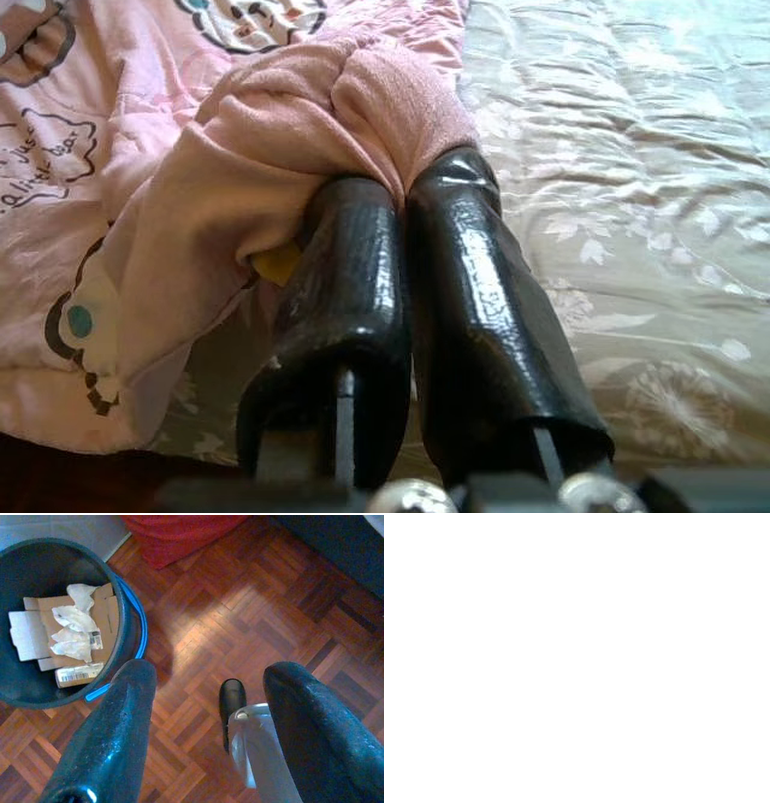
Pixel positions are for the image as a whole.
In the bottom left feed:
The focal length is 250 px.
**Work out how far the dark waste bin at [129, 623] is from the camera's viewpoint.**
Looks like 17.7 inches.

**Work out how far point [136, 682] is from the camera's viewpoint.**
Looks like 3.0 inches.

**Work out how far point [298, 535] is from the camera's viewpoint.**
Looks like 25.4 inches.

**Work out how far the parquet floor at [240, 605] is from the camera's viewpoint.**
Looks like 25.5 inches.

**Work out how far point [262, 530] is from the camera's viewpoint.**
Looks like 25.9 inches.

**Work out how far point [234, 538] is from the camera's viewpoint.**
Looks like 26.1 inches.

